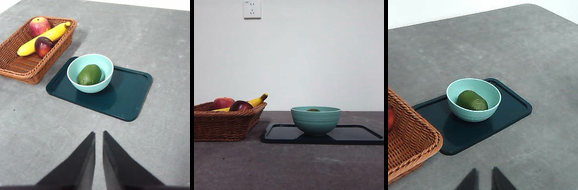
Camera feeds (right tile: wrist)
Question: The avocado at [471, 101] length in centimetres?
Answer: Best guess, 7.0cm.

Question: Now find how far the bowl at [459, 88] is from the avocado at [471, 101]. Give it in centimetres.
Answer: approx 5.1cm

